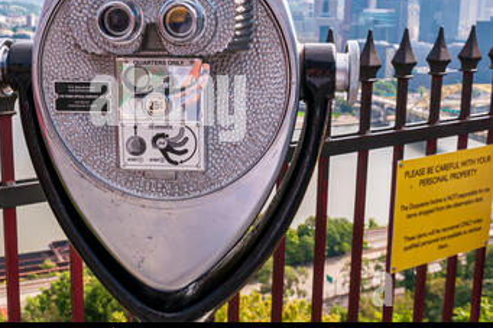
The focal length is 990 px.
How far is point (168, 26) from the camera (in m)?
1.108
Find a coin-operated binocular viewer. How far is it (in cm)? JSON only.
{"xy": [169, 117], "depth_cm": 112.6}
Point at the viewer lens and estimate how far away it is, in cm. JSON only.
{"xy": [119, 19], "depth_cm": 111.4}
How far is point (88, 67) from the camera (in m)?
1.134
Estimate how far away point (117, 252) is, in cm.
117.8
